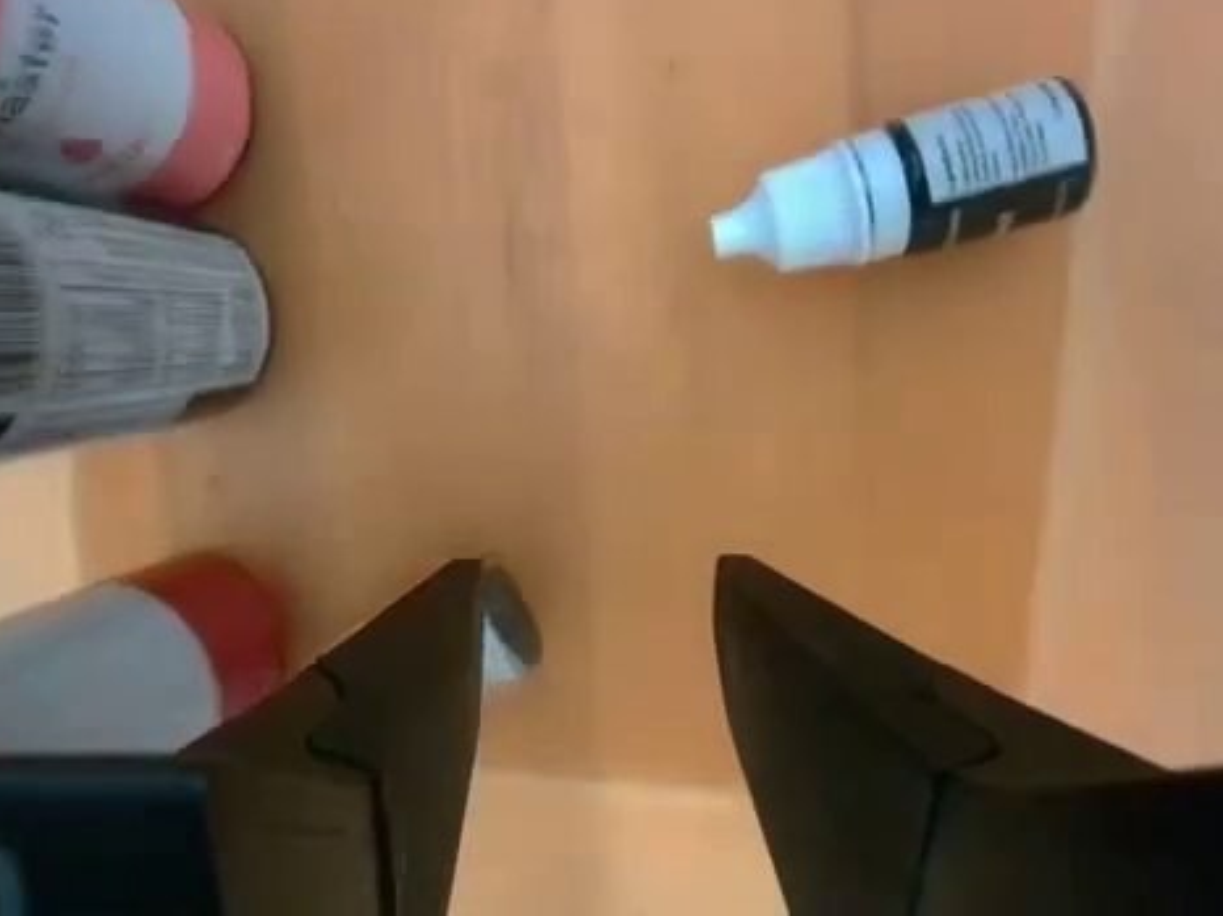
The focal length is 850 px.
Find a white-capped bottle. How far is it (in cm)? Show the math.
Location: (974, 169)
Endpoints: (887, 125), (922, 251)
Span in pixels = √((922 - 887)² + (251 - 125)²) = 131 px
Physical span ≈ 1.7 cm
Depth = focal length · physical span / span in pixels = 850 · 1.7 / 131 = 11.0 cm
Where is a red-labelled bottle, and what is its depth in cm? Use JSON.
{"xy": [45, 77], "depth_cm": 9.4}
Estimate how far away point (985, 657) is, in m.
0.136
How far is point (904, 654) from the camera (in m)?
0.076
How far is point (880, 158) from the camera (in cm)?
11.2
